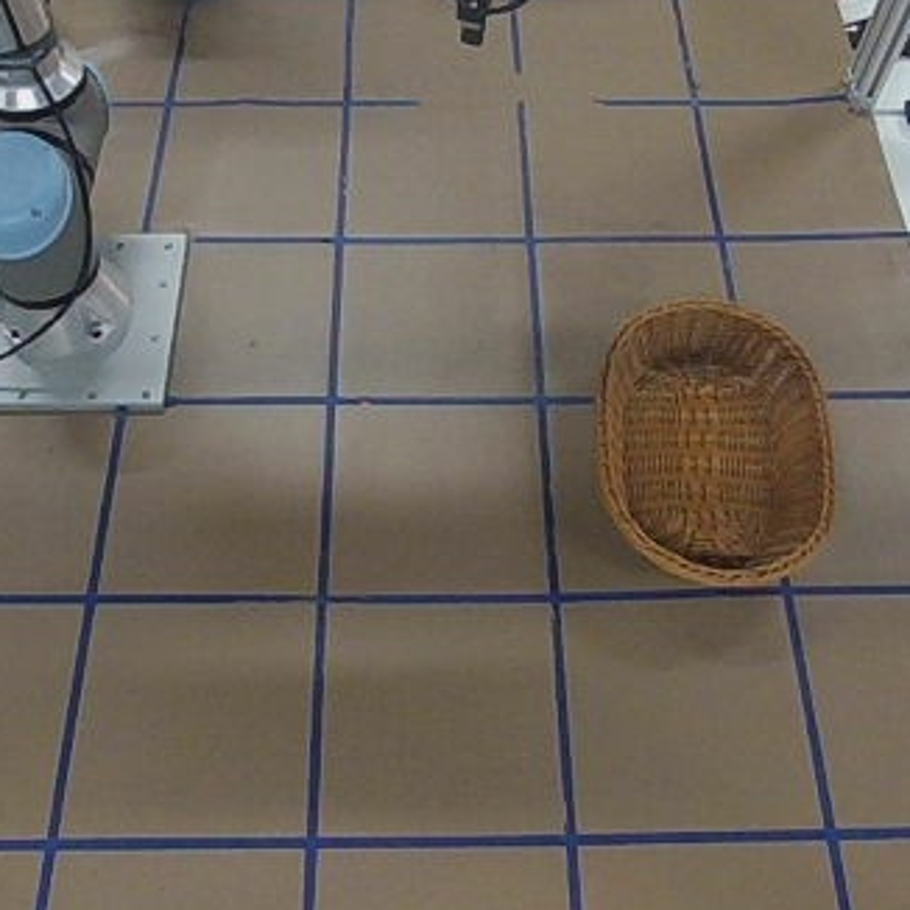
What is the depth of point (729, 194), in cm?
134.1
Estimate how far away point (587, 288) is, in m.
1.263
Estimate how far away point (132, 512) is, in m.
1.116
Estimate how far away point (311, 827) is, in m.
0.953
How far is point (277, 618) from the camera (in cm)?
105.5
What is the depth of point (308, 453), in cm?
114.8
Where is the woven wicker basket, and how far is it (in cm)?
(732, 394), 116.2 cm
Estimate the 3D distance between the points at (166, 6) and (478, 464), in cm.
88.7
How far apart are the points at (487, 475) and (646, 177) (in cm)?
49.5
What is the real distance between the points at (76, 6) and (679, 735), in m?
1.313
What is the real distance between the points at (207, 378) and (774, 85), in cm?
88.6
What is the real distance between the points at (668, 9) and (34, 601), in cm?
119.3
